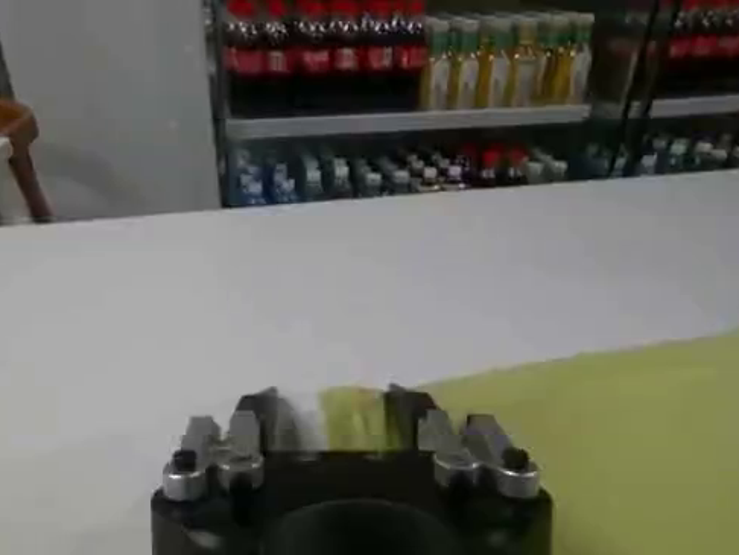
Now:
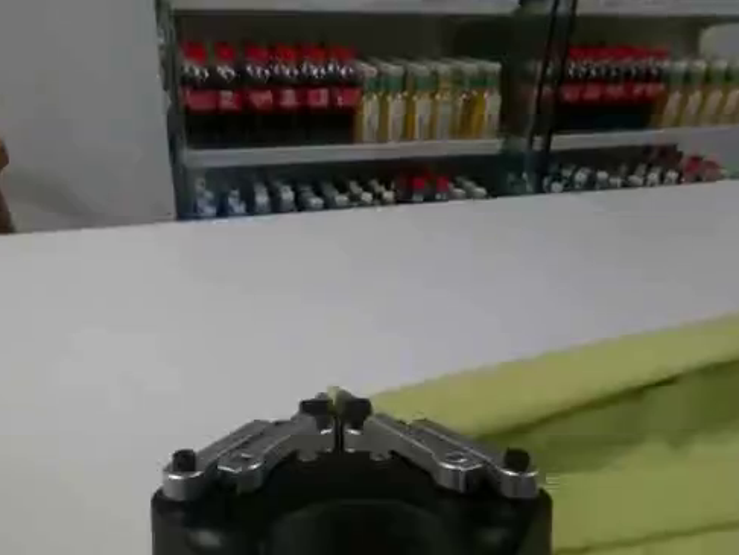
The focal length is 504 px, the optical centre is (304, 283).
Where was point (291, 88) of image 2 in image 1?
[349, 47]
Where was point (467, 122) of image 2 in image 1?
[550, 85]
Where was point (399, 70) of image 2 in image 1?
[473, 25]
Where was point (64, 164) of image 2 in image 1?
[99, 137]
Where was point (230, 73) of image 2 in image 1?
[280, 31]
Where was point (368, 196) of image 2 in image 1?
[432, 172]
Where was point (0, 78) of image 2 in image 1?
[31, 43]
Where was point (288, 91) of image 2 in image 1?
[346, 51]
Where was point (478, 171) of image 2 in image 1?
[558, 141]
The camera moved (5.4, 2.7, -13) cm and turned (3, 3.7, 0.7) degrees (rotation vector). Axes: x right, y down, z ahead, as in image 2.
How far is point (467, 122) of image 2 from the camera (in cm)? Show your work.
Match in image 1: (550, 85)
Lens distortion: small
Without the rotation = (550, 85) rotated by (-3, -3.7, -0.7) degrees = (505, 117)
Disparity in x = 505 - 467 = 38 px
Pixels from centre = 505 - 304 = 201 px
Depth = (focal length · move right - pixels from centre · move ahead) / disparity = (504 · 5.4 - 201 · (-13)) / 38 = (2721.6 - (-2613)) / 38 = 5334.6 / 38 = 140.4 cm
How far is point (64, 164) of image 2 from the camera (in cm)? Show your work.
Match in image 1: (99, 137)
Lens distortion: small
Without the rotation = (99, 137) rotated by (-3, -3.7, -0.7) degrees = (61, 164)
Disparity in x = 61 - 64 = -3 px, too small to triangulate
Depth ≈ 171.3 cm
